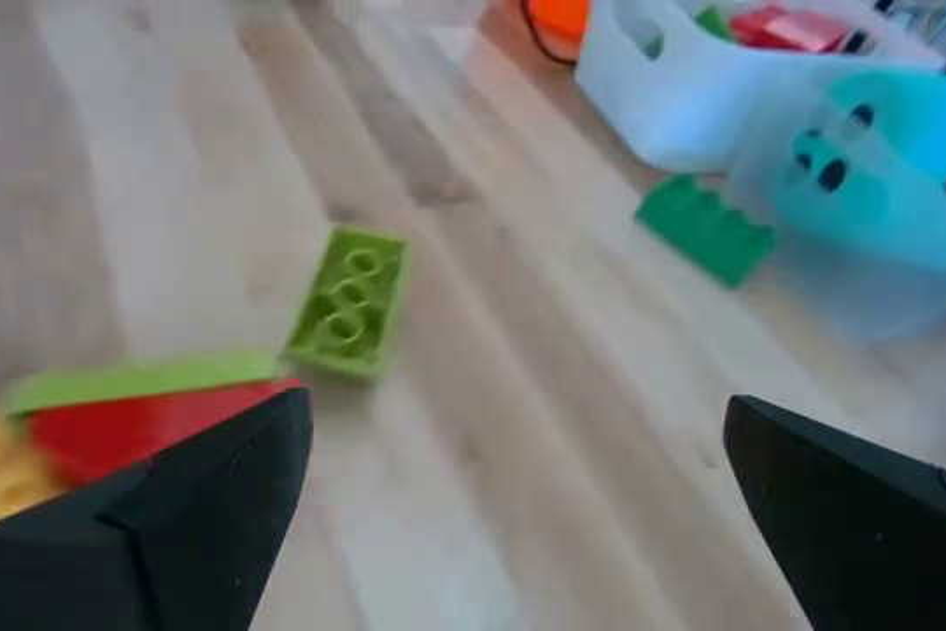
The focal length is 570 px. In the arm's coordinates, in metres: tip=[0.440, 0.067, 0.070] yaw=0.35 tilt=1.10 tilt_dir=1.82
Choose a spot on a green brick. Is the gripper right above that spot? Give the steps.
Green brick: pixel (352, 304)
Spot straight below the gripper: (449, 563)
Offset right in the image ≈ -0.041 m
Offset up in the image ≈ 0.083 m
Image right, in the arm's axes = (cos(yaw), sin(yaw)) = (cos(0.35), sin(0.35)) = (0.939, 0.343)
Image up, in the arm's axes = (-sin(yaw), cos(yaw)) = (-0.343, 0.939)
Move = offset right × image right + offset up × image up = -0.041 × (0.939, 0.343) + 0.083 × (-0.343, 0.939) = (-0.067, 0.064) m
Goal = tip + move = (0.440, 0.067) + (-0.067, 0.064) = (0.373, 0.131) m
Length of the move = √((-0.067)² + 0.064²) = 0.093 m
Lined up (within 0.02 m)? 0.093 ≥ 0.02, so no
